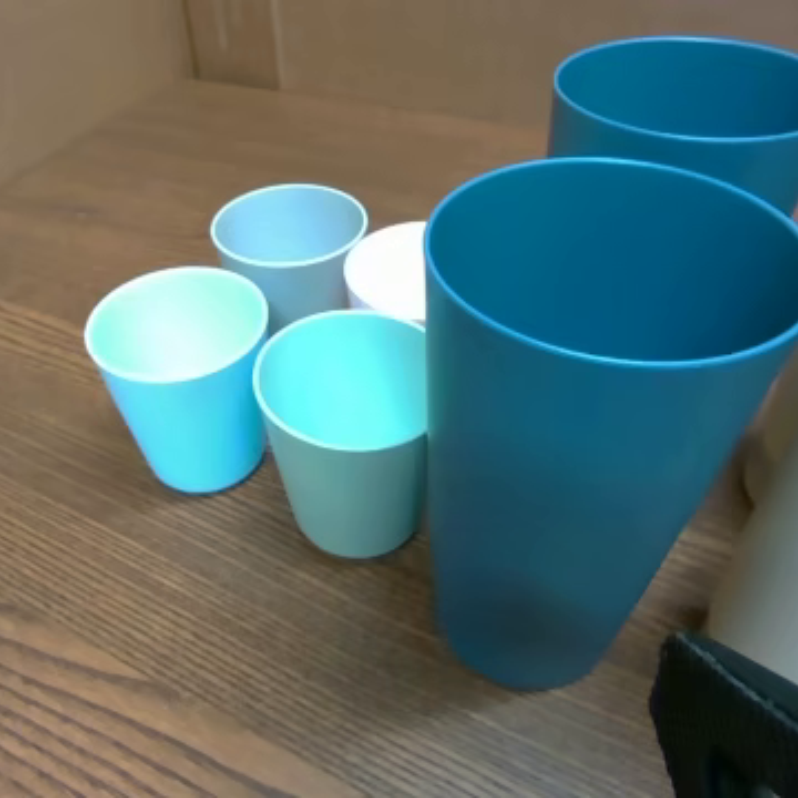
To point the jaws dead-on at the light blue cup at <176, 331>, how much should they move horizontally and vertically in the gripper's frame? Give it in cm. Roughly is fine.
6 left; 5 down
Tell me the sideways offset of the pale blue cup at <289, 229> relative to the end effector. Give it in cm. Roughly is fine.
1 left
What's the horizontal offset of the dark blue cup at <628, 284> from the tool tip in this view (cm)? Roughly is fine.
10 right
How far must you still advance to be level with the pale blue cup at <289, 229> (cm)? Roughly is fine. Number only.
32
